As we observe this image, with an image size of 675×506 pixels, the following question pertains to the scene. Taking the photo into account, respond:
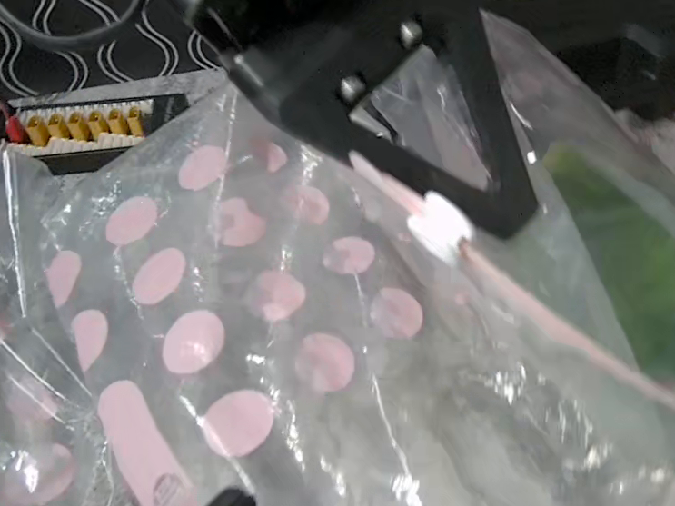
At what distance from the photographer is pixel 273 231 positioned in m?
0.328

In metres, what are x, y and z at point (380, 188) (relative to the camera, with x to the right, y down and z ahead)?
(0.012, -0.017, 0.172)

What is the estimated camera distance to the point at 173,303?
1.063 ft

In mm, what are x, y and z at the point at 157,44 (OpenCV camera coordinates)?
(-170, -196, 657)

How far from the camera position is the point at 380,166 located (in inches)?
6.61

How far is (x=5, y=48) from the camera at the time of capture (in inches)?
25.11

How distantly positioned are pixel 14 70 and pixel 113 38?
88 millimetres

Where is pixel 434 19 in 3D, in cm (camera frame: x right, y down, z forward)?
(2.7, -6.2, 16.9)

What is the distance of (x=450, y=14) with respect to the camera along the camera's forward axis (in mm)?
168

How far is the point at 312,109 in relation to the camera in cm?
16.6

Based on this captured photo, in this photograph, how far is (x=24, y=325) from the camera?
0.365 meters

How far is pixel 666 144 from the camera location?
1.597 feet

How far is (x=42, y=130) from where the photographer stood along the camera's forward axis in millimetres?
538
